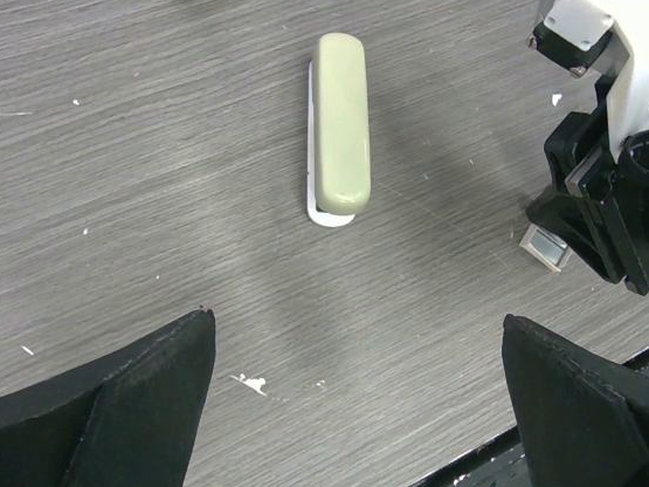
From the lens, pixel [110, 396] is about 0.090 meters away.
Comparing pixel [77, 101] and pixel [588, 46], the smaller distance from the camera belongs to pixel [588, 46].
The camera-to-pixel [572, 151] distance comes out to 0.204 meters.
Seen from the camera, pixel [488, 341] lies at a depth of 0.322 meters.
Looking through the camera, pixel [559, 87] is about 0.348 meters away.
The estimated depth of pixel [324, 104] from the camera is 0.271 meters.
